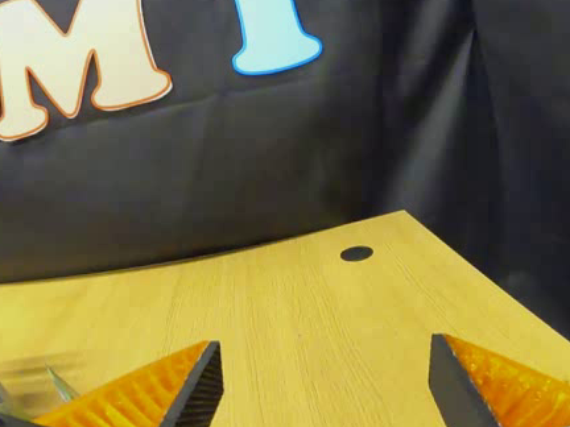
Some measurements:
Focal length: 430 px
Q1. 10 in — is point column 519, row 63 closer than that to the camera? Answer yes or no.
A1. no

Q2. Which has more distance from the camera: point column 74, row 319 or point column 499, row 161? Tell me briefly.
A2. Point column 499, row 161 is the more distant one.

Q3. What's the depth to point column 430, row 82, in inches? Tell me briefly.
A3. Looks like 31 in.

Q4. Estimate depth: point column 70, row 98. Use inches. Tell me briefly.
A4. I'd say 27 in.

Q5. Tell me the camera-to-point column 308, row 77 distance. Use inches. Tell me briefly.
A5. Maybe 29 in.

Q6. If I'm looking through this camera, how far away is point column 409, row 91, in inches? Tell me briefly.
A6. Depth: 30 in.

